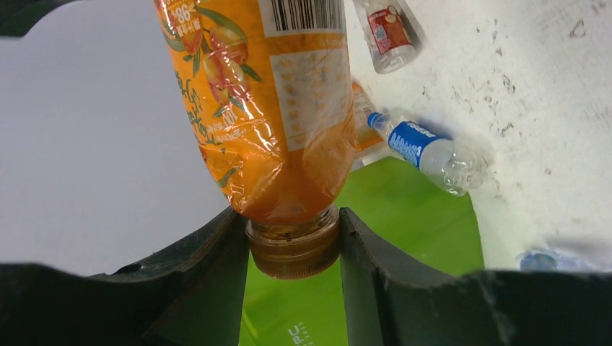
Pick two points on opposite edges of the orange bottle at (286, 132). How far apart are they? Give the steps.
Real span ≈ 5.3 cm
Endpoints: (197, 142), (354, 126)
Apparent span = √((354 - 197)² + (142 - 126)²) = 158 px
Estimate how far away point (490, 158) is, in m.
0.392
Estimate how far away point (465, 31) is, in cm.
34.0
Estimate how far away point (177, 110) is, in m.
0.750
